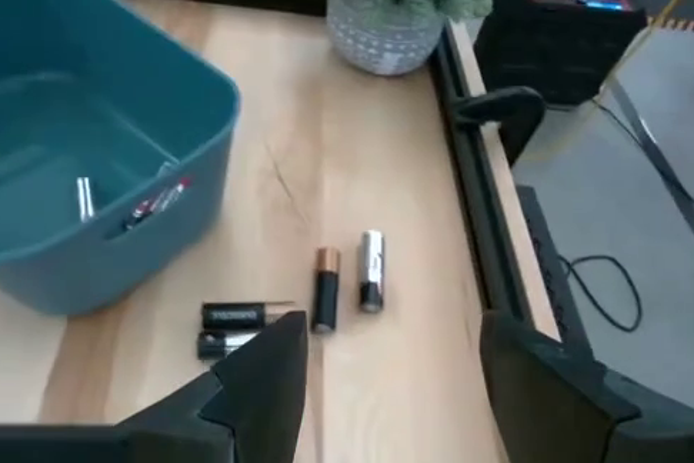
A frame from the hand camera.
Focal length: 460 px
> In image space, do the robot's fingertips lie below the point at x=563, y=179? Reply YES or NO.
YES.
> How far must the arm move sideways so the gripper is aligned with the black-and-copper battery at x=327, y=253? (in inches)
The horizontal offset in the image from the tool tip to the black-and-copper battery at x=327, y=253 is 1 in left.
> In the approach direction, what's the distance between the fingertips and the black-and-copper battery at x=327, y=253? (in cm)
Only counting the approach direction, the black-and-copper battery at x=327, y=253 is forward of the fingertip plane by 15 cm.
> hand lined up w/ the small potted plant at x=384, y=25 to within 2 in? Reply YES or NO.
NO
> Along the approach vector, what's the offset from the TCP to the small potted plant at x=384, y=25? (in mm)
Depth-wise, along the approach, the small potted plant at x=384, y=25 lies in front of the fingers by 265 mm.
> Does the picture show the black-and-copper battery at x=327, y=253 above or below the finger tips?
The black-and-copper battery at x=327, y=253 appears above the finger tips in the picture.
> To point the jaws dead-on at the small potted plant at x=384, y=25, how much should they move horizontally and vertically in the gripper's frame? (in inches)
The alignment correction needed for the small potted plant at x=384, y=25 in the end effector's frame is 1 in right and 4 in up.
